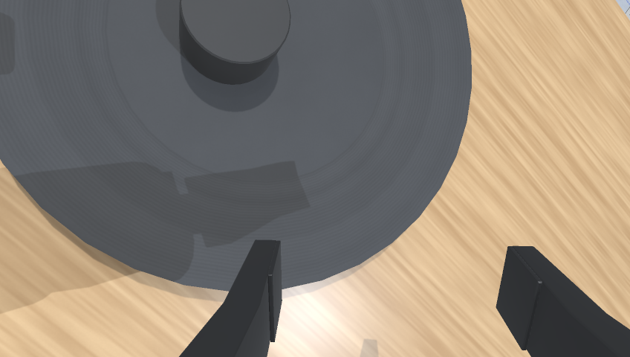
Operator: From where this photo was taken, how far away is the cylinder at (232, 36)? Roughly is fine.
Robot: Approx. 18 centimetres.
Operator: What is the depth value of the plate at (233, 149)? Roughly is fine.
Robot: Approx. 21 centimetres.
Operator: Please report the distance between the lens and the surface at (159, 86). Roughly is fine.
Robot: Approx. 20 centimetres.
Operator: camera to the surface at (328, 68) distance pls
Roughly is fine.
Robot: Approx. 23 centimetres.
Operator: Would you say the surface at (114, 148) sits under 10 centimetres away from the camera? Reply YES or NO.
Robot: NO.
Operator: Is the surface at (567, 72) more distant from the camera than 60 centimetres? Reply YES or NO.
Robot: NO.
